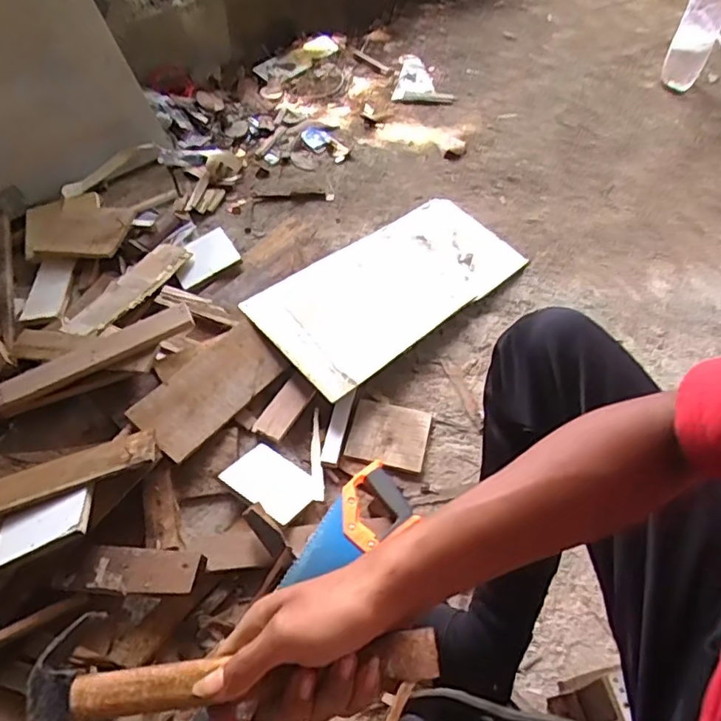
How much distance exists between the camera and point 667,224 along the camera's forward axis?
1.27 meters

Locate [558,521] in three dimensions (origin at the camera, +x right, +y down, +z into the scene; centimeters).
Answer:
(13.5, 11.0, 40.0)

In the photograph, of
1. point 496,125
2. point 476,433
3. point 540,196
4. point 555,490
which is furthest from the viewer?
point 496,125

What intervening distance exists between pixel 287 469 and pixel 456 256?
1.920ft

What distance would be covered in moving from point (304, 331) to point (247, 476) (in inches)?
11.63

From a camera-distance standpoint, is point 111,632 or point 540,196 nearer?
point 111,632

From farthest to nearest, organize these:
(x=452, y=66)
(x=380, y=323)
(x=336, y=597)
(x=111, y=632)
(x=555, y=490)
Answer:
(x=452, y=66), (x=380, y=323), (x=111, y=632), (x=555, y=490), (x=336, y=597)

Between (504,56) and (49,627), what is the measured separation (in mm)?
1717

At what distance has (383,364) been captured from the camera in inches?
42.42

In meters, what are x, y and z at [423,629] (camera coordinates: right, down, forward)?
(0.039, 0.164, 0.357)

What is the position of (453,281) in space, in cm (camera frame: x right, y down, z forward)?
(19.1, -16.2, 119.7)

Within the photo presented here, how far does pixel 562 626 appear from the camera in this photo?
0.83 metres

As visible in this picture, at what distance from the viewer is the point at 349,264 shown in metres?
1.18

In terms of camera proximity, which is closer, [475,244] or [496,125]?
[475,244]

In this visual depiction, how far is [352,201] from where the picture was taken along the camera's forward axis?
1367 millimetres

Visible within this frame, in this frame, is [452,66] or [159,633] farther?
[452,66]

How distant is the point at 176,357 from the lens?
1.05 meters

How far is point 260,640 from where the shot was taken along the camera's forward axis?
13.28 inches

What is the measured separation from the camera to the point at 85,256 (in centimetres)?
122.1

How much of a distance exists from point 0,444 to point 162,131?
851mm

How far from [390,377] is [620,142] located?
2.865 ft

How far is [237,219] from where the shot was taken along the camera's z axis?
4.456 ft

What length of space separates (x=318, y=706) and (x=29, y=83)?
1.62m
